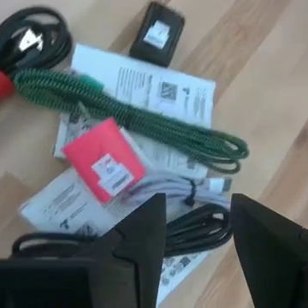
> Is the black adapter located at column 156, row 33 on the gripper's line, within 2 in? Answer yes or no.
no
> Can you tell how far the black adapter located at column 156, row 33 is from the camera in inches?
I'd say 8.0 in.
